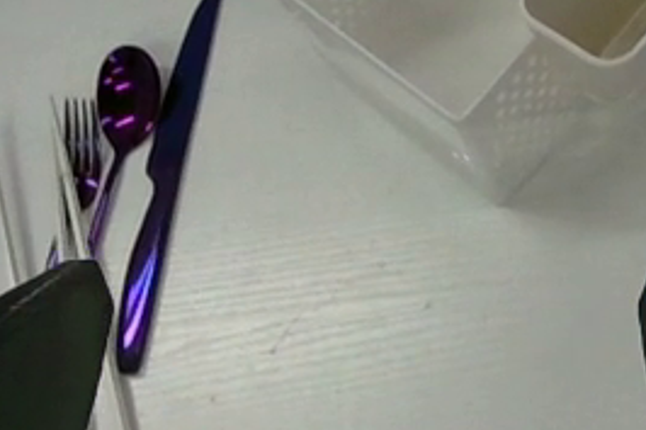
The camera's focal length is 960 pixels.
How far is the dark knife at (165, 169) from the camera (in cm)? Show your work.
True span ≈ 20.0 cm
Edges: (122, 372), (202, 2)
Span in the image = √((202 - 122)² + (372 - 2)²) = 379 px
Distance = focal length · true span / span in the image = 960 · 20.0 / 379 = 50.7 cm
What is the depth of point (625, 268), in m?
0.411
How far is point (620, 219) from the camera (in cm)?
42.0
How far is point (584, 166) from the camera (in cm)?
43.2
